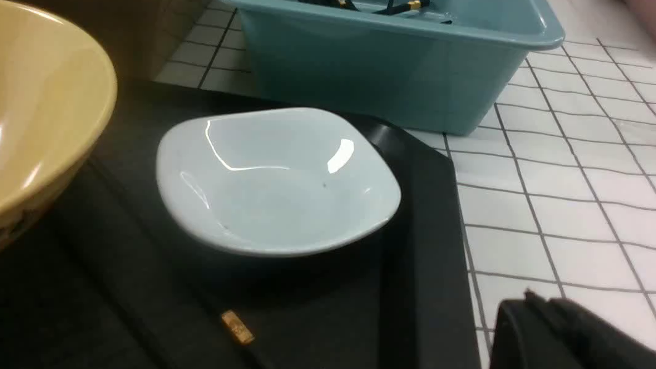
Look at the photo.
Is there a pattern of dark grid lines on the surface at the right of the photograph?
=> Yes, the surface at the right bears a pattern of dark grid lines.
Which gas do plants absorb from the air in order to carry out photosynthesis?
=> Carbon dioxide
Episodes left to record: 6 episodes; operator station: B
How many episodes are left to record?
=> 6 episodes
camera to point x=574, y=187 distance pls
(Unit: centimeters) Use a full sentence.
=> Judging by eye, point x=574, y=187 is 37.5 cm from the camera.
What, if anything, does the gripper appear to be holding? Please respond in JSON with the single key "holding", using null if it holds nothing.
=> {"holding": null}
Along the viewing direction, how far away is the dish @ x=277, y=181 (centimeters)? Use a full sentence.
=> The camera is separated from the dish @ x=277, y=181 by 33.8 cm.
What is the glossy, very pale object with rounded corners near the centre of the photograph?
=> It is a shallow plate.
